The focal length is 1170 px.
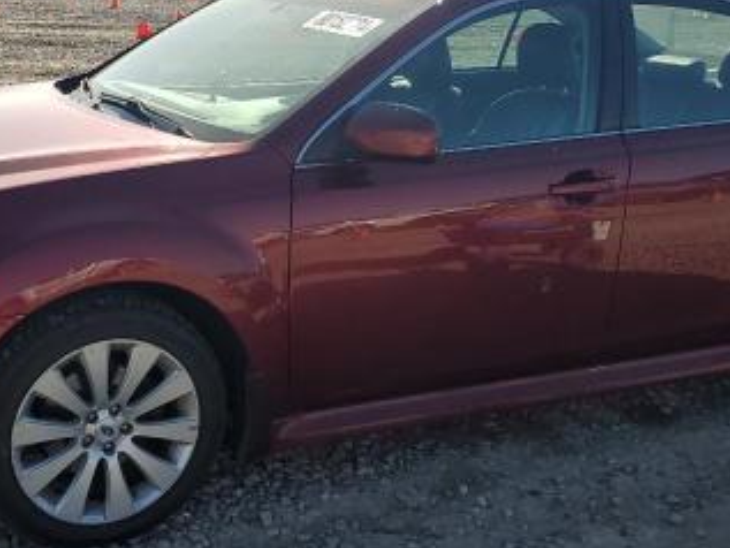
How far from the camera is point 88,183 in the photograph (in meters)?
3.32

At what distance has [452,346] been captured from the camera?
389 cm

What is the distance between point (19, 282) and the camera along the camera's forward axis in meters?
3.13

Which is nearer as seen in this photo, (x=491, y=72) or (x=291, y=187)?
(x=291, y=187)

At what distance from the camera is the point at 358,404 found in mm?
3806

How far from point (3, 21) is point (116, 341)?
19025mm

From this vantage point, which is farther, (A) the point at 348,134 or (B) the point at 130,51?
(B) the point at 130,51

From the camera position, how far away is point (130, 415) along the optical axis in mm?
3404

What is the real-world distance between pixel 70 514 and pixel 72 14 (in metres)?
22.2

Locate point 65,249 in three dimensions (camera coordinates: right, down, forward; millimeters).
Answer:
(-824, -67, 3193)

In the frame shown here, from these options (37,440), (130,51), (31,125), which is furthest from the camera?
(130,51)

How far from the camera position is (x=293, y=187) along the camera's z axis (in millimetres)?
3533

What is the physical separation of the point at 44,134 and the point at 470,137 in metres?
1.40

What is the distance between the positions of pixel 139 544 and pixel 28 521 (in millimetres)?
352

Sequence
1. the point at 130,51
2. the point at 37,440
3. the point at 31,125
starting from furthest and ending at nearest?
the point at 130,51 → the point at 31,125 → the point at 37,440

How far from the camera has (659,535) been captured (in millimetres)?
3816

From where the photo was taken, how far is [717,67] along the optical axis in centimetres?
460

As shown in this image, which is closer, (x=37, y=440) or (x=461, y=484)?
(x=37, y=440)

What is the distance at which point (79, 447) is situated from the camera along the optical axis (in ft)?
11.0

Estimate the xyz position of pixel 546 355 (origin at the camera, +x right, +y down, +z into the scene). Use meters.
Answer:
(0.63, 0.29, 4.13)

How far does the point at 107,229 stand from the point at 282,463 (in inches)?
48.3

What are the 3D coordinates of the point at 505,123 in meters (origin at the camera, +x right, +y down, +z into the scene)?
(0.48, -0.51, 4.03)

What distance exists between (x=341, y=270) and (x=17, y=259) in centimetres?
99
